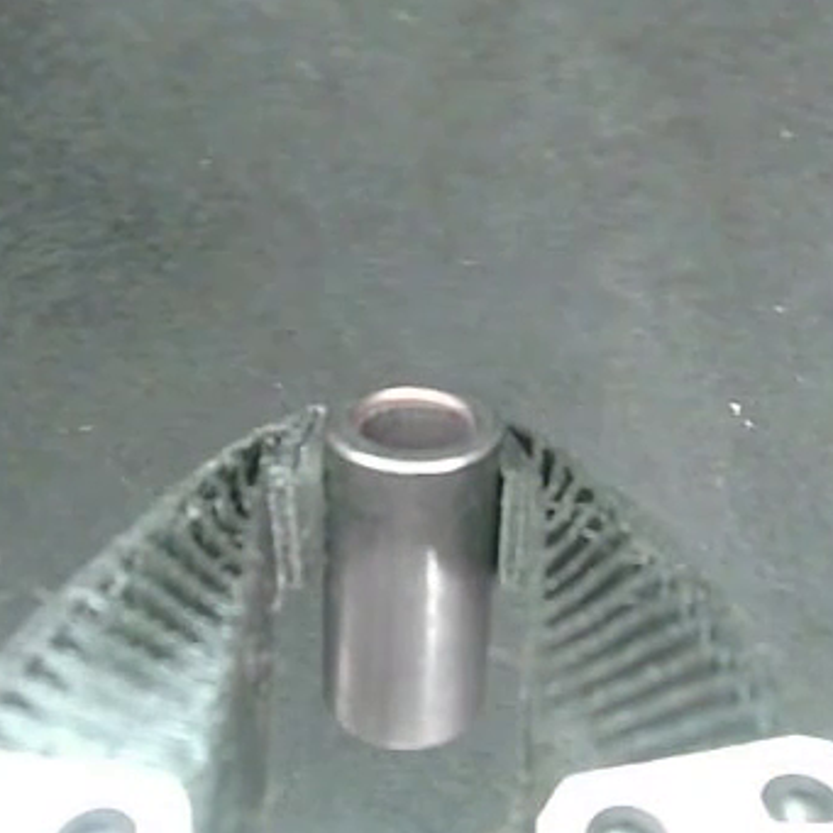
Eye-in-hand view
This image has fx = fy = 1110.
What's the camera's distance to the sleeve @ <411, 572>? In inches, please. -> 4.7 inches
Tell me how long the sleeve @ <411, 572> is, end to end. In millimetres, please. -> 41 millimetres
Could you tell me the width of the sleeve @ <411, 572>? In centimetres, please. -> 1.8 centimetres
